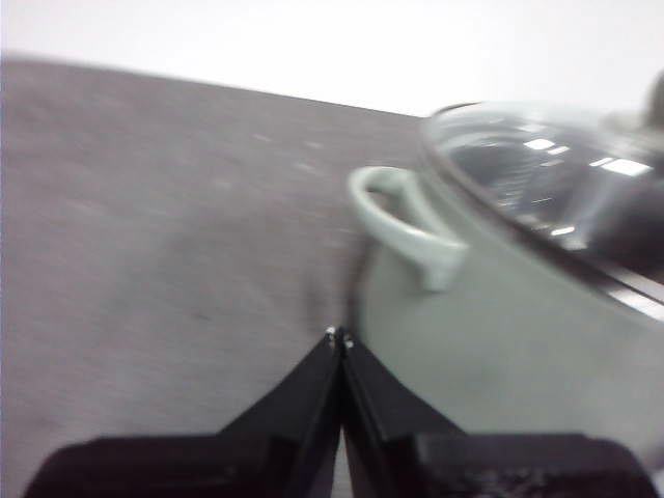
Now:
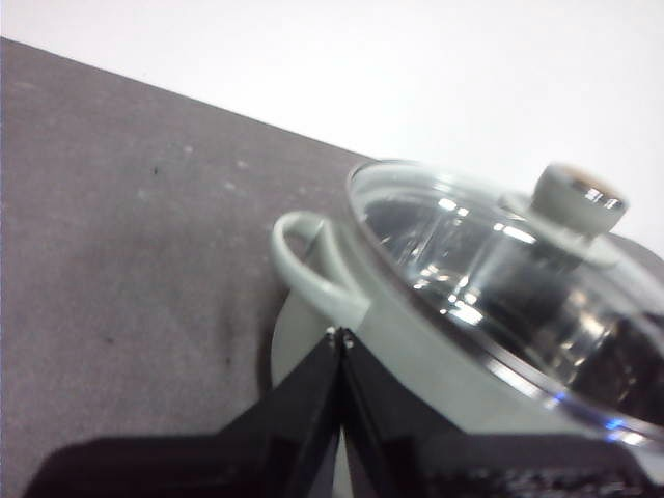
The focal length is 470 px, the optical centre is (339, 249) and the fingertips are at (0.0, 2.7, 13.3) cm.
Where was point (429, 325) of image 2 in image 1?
[537, 258]
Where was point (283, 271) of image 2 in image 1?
[366, 222]
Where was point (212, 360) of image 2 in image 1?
[301, 329]
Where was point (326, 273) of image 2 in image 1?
[411, 223]
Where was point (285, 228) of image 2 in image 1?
[364, 182]
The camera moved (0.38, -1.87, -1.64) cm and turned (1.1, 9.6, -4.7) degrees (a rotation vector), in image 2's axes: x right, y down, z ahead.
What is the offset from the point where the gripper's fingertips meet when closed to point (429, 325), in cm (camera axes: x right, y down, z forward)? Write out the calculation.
Same point in image 1: (537, 258)
Lens distortion: small
Without the rotation = (537, 258) rotated by (-1.1, -9.6, 4.7) degrees = (448, 279)
Shift in y = 279 - 325 = -46 px
Pixels from centre = 279 - 249 = 30 px
Depth = (focal length * move down - pixels from centre * move ahead) / shift = (470 * (-1.87) - 30 * (-1.64)) / (-46) = (-878.9 - (-49.2)) / (-46) = -829.7 / (-46) = 18.0 cm
Right of the camera = (x - centre x) * depth / focal length = (429 - 339) * 18.0 / 470 = 3.4 cm
Down from the camera = (y - centre y) * depth / focal length = (325 - 249) * 18.0 / 470 = 2.9 cm
Offset = (right, down, depth) - fingertips = (3.4, 2.9, 18.0) - (0.0, 2.7, 13.3) = (3.4, 0.2, 4.7) cm
Between the fingers? no
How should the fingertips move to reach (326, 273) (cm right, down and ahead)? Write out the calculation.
Same point in image 1: (411, 223)
Lens distortion: small
Without the rotation = (411, 223) rotated by (-1.1, -9.6, 4.7) degrees = (333, 235)
Shift in y = 235 - 273 = -38 px
Pixels from centre = 235 - 249 = -14 px
Depth = (focal length * move down - pixels from centre * move ahead) / shift = (470 * (-1.87) - (-14) * (-1.64)) / (-38) = (-878.9 - 22.96) / (-38) = -901.86 / (-38) = 23.7 cm
Right of the camera = (x - centre x) * depth / focal length = (326 - 339) * 23.7 / 470 = -0.7 cm
Down from the camera = (y - centre y) * depth / focal length = (273 - 249) * 23.7 / 470 = 1.2 cm
Offset = (right, down, depth) - fingertips = (-0.7, 1.2, 23.7) - (0.0, 2.7, 13.3) = (-0.7, -1.5, 10.4) cm
Between the fingers? no
